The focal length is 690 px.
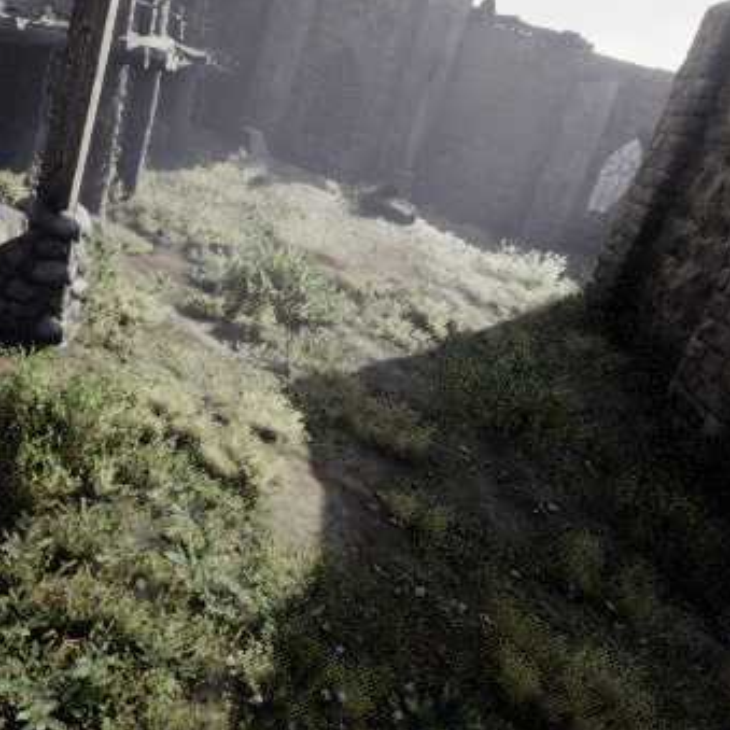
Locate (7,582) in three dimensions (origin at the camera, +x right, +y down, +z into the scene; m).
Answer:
(-1.75, 1.05, 3.31)

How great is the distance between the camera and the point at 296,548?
4.60m

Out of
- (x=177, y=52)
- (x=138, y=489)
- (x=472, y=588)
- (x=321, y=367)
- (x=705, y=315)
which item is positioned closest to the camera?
(x=138, y=489)

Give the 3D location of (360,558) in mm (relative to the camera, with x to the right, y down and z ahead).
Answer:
(-73, 1216, 4797)

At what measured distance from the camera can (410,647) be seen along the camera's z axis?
420 cm

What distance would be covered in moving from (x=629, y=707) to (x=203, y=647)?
2.63 meters

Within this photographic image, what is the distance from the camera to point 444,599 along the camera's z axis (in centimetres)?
485

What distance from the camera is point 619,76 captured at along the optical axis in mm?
22592

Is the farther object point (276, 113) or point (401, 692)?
point (276, 113)

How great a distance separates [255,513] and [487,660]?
163 centimetres

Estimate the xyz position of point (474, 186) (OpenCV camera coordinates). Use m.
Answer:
(3.56, -6.08, 23.43)

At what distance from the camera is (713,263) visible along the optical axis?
10.9 m

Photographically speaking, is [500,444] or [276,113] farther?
[276,113]

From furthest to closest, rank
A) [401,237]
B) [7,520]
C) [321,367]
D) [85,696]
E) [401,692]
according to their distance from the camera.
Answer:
[401,237] > [321,367] > [401,692] > [7,520] > [85,696]

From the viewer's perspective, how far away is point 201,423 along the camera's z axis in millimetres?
5235

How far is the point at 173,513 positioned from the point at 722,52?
1227 centimetres

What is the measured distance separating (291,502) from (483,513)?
8.57 ft

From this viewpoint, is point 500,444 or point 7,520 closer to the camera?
point 7,520

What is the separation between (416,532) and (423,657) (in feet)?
5.62

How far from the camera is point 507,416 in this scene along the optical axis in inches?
347

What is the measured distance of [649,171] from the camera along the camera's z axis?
13.5 m

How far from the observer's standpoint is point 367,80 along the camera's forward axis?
21475 millimetres

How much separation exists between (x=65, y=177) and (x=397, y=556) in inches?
151
